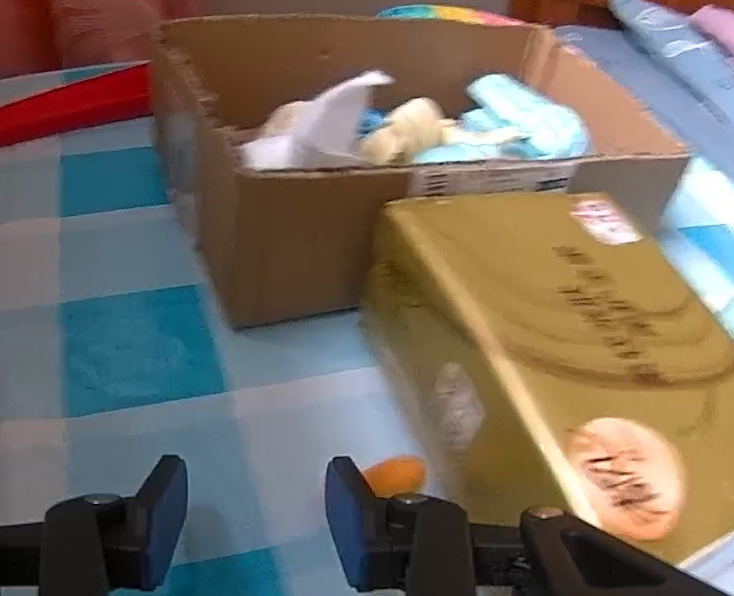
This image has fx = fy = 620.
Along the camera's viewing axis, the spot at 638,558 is 80 mm out.
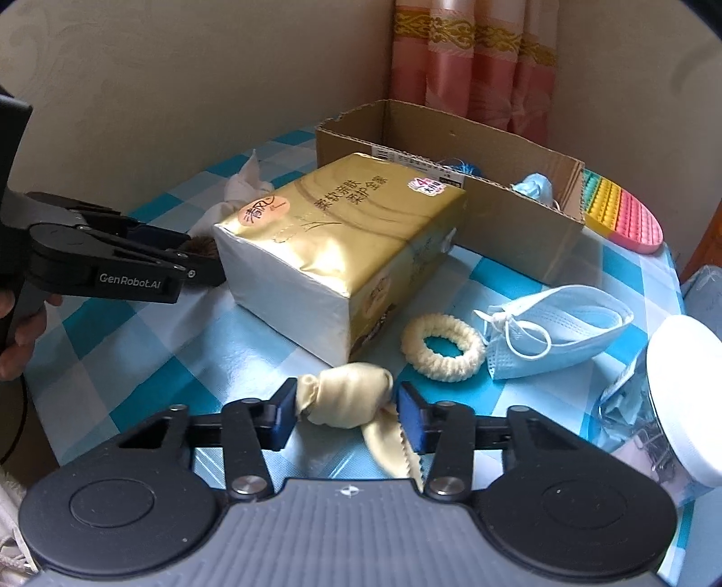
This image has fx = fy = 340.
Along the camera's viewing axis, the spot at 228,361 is 181 mm out.
